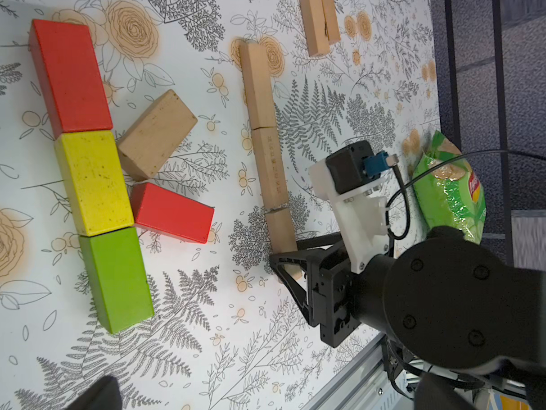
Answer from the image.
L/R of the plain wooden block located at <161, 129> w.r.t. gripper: Left.
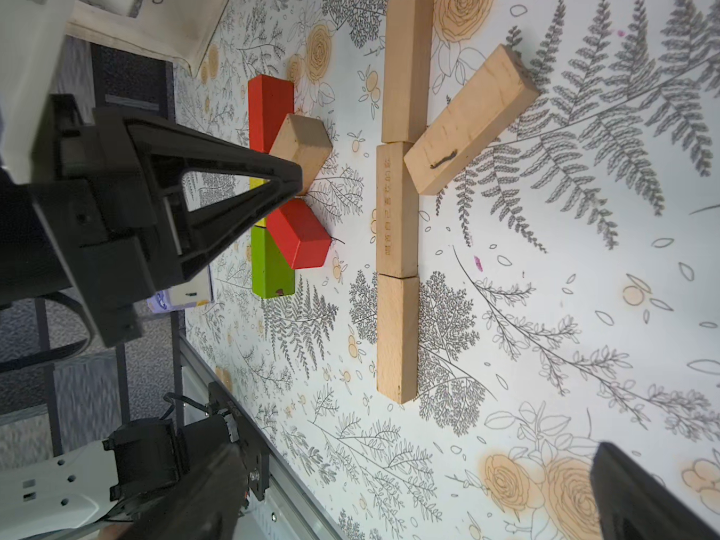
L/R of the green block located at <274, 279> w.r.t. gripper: Left.
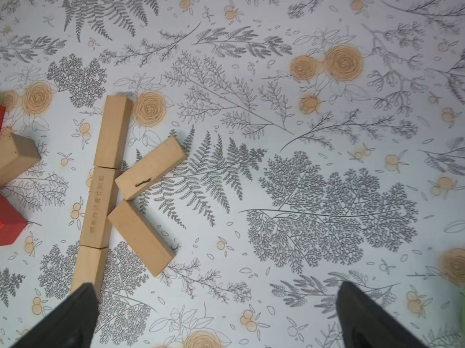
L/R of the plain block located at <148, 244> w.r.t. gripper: Left.
